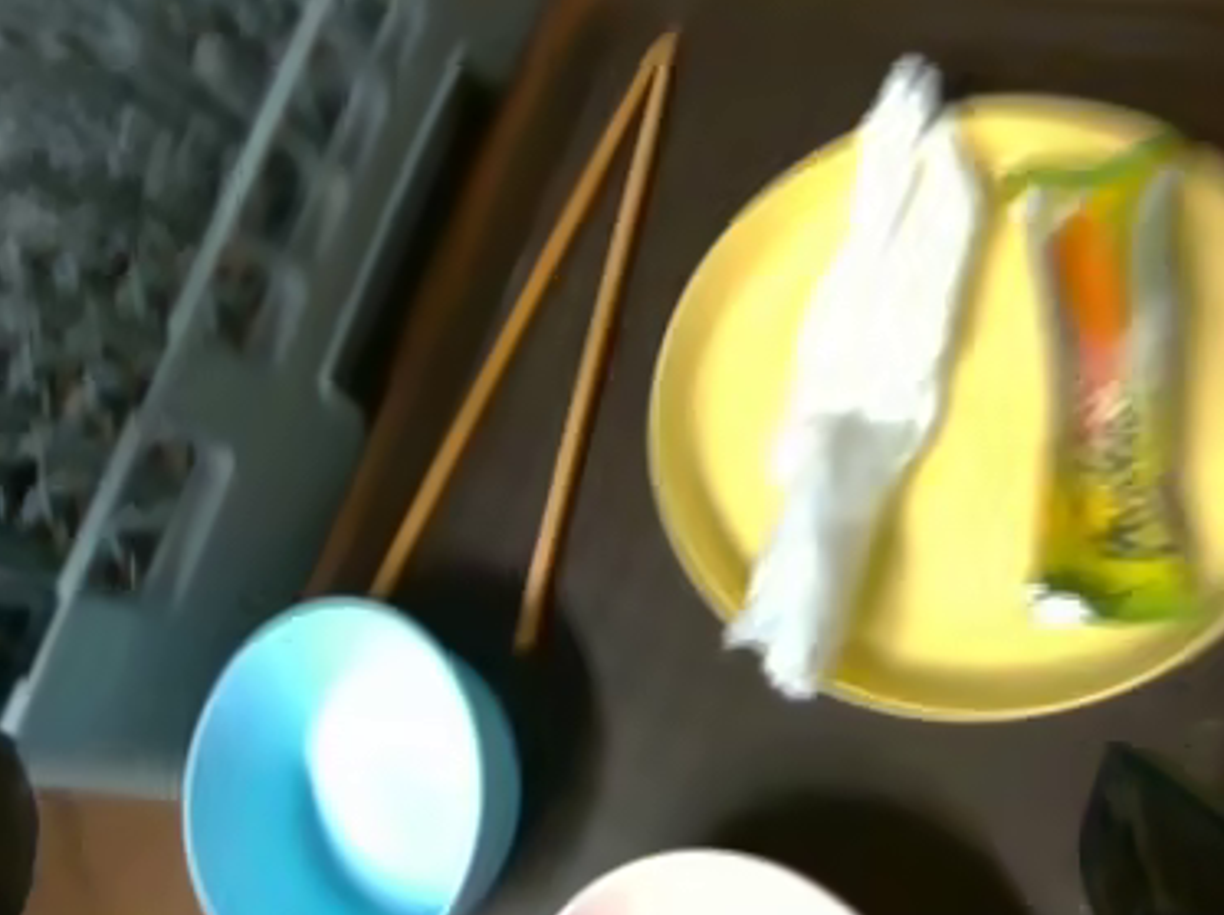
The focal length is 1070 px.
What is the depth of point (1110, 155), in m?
0.302
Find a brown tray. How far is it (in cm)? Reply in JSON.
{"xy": [923, 811], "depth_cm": 29.7}
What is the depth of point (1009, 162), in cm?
31.9
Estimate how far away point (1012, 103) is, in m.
0.316
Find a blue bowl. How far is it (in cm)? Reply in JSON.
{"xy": [352, 755], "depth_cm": 38.6}
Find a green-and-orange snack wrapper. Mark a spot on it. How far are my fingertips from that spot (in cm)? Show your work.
Where the fingertips would meet: pixel (542, 833), depth ≈ 9.5 cm
Green-and-orange snack wrapper: pixel (1097, 204), depth ≈ 30.0 cm
Forward = object depth - fingertip depth = 30.0 - 9.5 = 20.5 cm
Right of the fingertips ≈ 15.7 cm
Down from the fingertips ≈ -10.2 cm
Distance = √(forward² + right² + down²) = √(20.5² + 15.7² + (-10.2)²) = 27.8 cm
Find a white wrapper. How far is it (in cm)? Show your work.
Location: (877, 319)
Opposite edges: (791, 692), (938, 93)
Size in the image = √((938 - 791)² + (692 - 93)²) = 617 px
Actual size ≈ 18.3 cm
Depth = focal length · actual size / size in the image = 1070 · 18.3 / 617 = 31.7 cm
